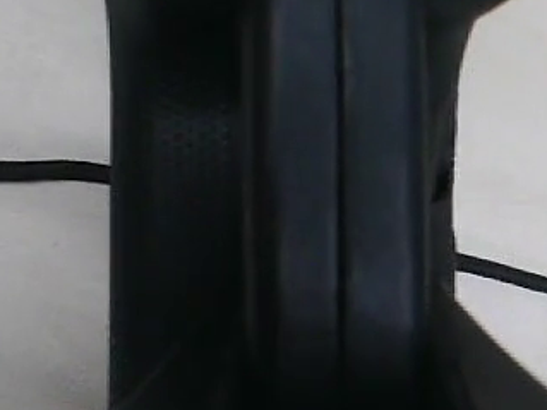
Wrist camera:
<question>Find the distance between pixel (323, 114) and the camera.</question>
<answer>It's about 3.4 in away.</answer>
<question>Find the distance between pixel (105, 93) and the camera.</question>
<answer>It's about 11.6 in away.</answer>
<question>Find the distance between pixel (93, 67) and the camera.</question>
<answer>It's about 11.6 in away.</answer>
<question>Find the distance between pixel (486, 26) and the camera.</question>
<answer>It's about 12.5 in away.</answer>
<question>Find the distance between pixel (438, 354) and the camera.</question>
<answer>It's about 3.6 in away.</answer>
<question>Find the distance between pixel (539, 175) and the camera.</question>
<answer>It's about 12.7 in away.</answer>
